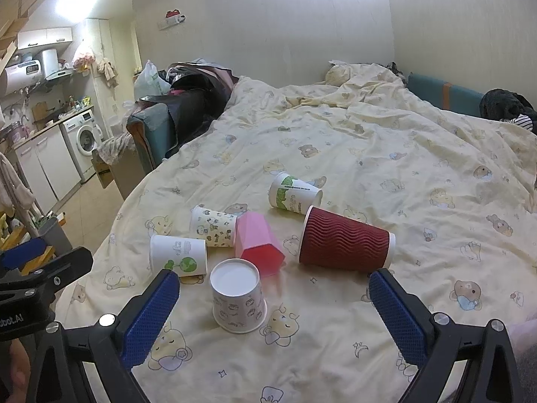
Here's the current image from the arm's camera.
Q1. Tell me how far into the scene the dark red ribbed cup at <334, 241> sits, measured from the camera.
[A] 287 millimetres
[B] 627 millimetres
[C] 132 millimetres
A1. [A]

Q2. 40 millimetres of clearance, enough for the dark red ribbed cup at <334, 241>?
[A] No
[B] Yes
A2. [A]

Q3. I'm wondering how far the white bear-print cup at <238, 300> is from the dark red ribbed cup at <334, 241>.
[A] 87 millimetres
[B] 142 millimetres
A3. [B]

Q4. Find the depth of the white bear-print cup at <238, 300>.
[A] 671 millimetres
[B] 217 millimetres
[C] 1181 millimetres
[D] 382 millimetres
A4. [B]

